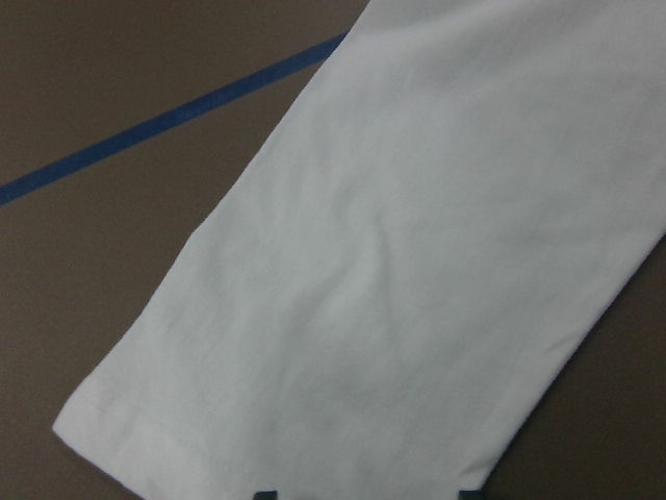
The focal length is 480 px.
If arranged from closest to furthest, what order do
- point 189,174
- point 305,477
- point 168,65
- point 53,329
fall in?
point 305,477 → point 53,329 → point 189,174 → point 168,65

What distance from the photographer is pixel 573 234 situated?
18.3 cm

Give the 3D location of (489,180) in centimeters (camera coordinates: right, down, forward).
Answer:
(6.3, -2.9, 19.5)

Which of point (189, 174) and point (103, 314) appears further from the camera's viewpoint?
point (189, 174)

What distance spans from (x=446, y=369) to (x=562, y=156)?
100 millimetres

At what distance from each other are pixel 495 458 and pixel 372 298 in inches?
2.61

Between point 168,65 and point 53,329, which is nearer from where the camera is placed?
point 53,329

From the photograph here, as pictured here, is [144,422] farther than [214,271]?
No

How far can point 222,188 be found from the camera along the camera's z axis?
20.3 centimetres

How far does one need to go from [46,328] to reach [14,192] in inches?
2.67

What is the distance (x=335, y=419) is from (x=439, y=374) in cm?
3.9

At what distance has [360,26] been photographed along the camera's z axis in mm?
232

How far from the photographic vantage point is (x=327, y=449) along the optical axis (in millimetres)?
160

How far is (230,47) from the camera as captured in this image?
0.23 metres

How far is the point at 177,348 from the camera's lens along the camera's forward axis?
177mm

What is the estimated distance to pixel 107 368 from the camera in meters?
0.18

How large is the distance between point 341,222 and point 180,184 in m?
0.07

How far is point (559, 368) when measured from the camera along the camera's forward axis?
16.4 centimetres

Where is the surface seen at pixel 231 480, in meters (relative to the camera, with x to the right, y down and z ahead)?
(-0.033, 0.074, 0.158)

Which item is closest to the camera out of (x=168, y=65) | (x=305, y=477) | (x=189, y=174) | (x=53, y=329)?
(x=305, y=477)

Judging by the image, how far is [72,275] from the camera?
19.2 cm

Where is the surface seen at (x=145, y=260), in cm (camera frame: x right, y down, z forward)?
(-7.5, 0.3, 19.2)
